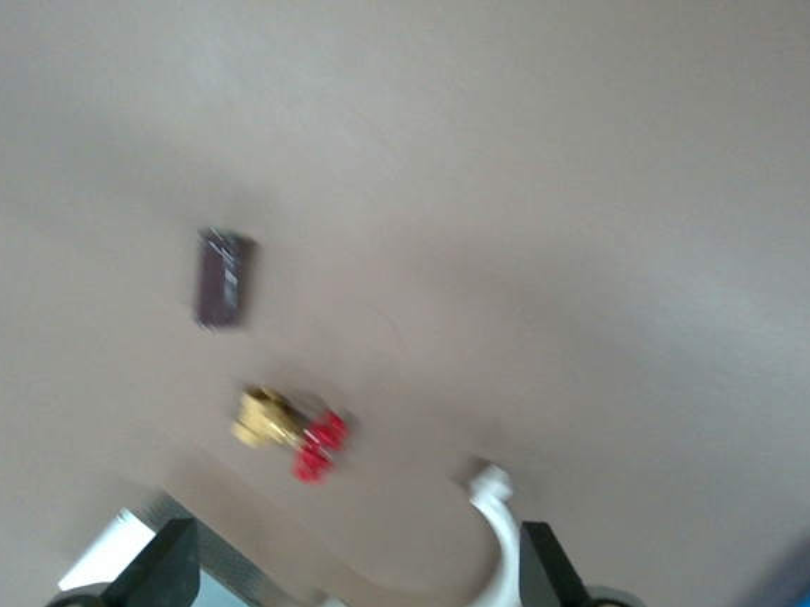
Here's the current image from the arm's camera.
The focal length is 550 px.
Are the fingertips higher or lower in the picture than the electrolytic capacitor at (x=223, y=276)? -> lower
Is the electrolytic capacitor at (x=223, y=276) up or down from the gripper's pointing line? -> up
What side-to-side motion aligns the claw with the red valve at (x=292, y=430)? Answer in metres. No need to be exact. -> 0.06 to the left
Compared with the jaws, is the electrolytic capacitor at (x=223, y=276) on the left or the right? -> left
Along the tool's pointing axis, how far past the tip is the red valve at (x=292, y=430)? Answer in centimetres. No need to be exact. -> 21
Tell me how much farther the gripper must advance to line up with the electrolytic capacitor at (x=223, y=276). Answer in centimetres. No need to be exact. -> 20
